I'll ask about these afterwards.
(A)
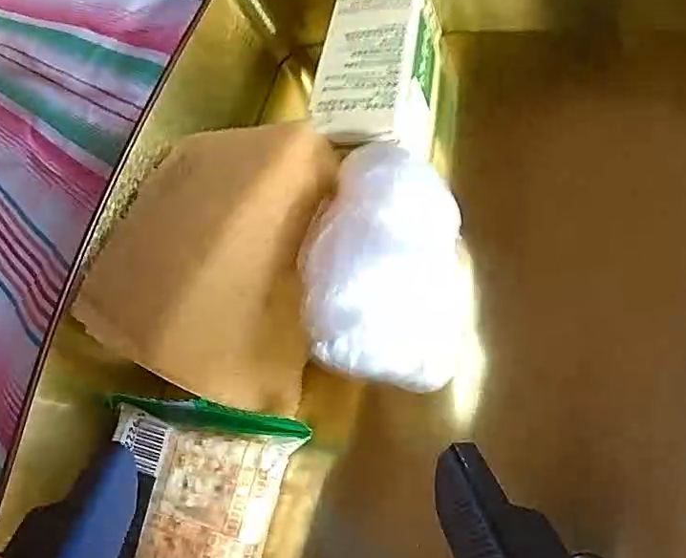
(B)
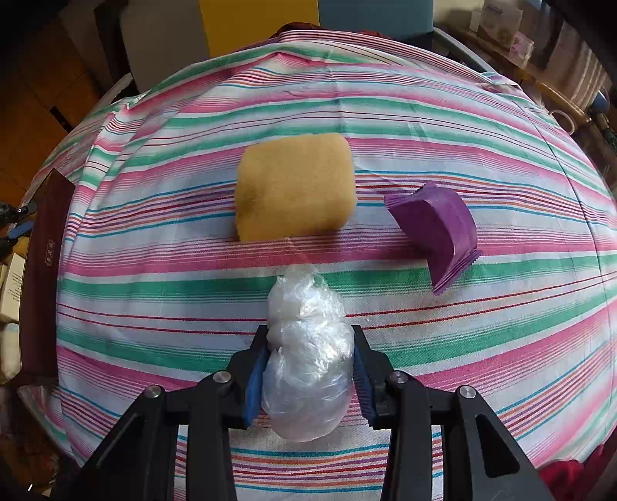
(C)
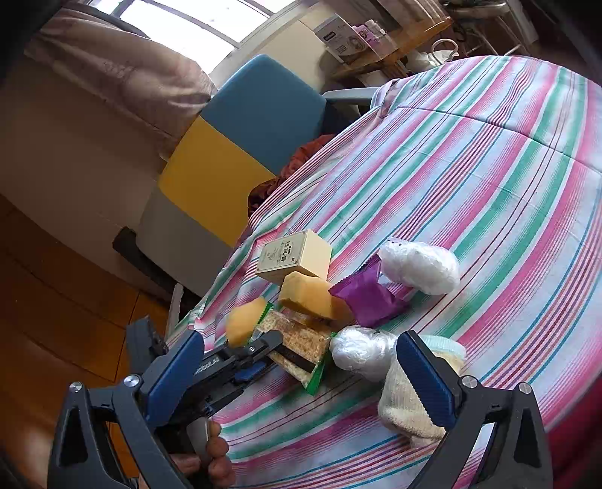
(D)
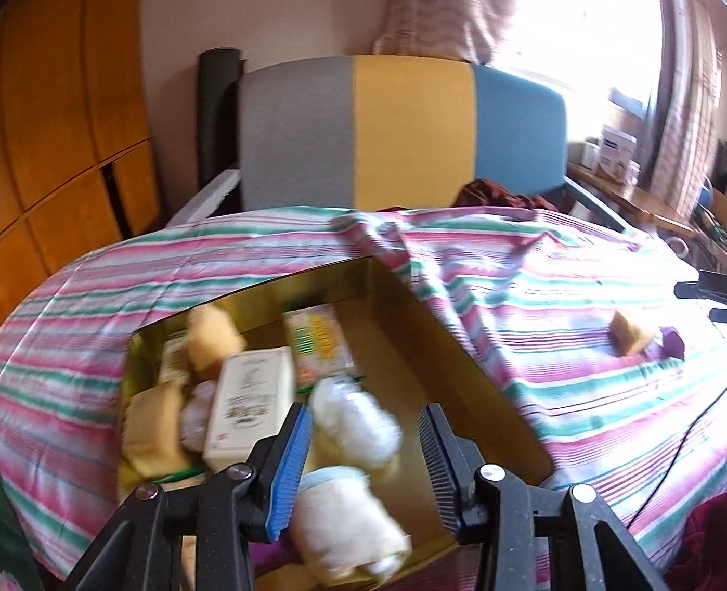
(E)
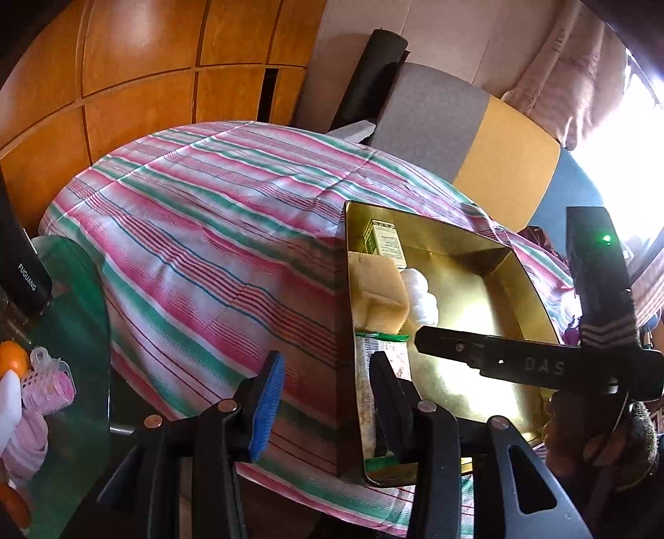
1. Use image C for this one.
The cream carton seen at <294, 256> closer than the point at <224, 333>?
yes
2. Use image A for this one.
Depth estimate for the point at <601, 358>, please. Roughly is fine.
14cm
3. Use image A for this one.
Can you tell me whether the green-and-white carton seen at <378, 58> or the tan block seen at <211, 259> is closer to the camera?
the tan block
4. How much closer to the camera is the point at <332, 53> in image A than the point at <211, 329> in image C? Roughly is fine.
31cm
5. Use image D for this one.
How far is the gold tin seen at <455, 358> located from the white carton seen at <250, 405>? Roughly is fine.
16cm
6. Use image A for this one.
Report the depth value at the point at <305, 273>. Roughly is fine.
14cm
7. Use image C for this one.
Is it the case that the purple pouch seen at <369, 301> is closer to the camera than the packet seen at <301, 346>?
yes
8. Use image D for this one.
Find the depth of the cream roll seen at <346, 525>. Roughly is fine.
14cm
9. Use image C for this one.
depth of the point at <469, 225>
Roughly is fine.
17cm
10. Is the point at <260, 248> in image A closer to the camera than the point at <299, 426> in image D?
no
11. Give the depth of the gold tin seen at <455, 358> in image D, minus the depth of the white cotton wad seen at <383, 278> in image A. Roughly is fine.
12cm
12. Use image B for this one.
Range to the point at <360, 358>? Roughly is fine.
9cm
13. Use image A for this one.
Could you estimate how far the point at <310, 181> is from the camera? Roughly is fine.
15cm
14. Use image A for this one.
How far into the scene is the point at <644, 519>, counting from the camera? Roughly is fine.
12cm
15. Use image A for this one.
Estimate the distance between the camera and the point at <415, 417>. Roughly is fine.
15cm
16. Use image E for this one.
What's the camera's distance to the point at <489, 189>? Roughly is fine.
81cm
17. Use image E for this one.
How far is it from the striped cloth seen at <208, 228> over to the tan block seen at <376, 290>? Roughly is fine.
21cm
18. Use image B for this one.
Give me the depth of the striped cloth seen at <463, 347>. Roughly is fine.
11cm
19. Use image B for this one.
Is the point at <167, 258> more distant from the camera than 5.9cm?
yes
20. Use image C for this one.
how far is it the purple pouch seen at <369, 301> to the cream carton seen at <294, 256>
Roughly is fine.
12cm
